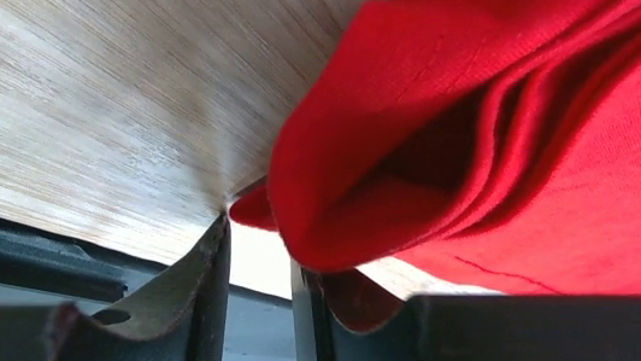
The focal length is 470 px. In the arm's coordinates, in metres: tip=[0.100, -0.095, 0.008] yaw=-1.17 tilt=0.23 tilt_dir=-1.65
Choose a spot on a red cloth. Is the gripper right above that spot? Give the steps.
Red cloth: pixel (471, 140)
Going straight down, the gripper lands at: (261, 219)
Error right in the picture ≈ 0.040 m
Error up in the picture ≈ 0.058 m
Picture right, in the arm's axes = (cos(yaw), sin(yaw)) = (cos(-1.17), sin(-1.17)) = (0.390, -0.921)
Picture up, in the arm's axes = (-sin(yaw), cos(yaw)) = (0.921, 0.390)
Move = error right * picture right + error up * picture up = 0.040 * (0.390, -0.921) + 0.058 * (0.921, 0.390) = (0.069, -0.014) m
New position = tip + move = (0.100, -0.095) + (0.069, -0.014) = (0.169, -0.109) m
Length of the move = sqrt(0.069^2 + (-0.014)^2) = 0.070 m
Lined up (within 0.02 m)? 0.070 >= 0.02, so no
